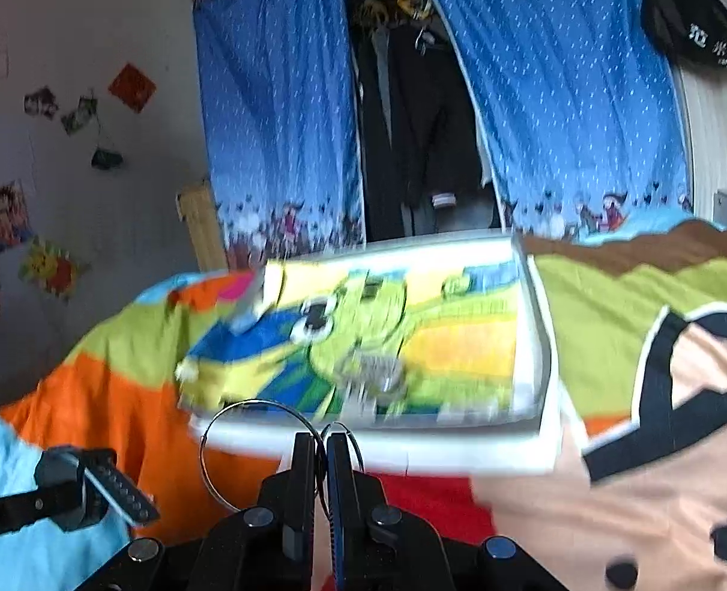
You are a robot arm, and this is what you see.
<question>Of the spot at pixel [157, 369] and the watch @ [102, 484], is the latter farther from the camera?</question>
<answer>Nope.</answer>
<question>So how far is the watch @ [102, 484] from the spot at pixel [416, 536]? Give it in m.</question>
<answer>0.163 meters.</answer>
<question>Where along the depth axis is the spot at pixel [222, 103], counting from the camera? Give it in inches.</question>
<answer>46.7 inches.</answer>
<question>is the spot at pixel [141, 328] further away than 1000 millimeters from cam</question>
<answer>Nope.</answer>
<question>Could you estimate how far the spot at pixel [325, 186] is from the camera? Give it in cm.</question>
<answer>116.5 centimeters.</answer>
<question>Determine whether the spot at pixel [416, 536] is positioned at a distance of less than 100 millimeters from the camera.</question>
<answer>Yep.</answer>
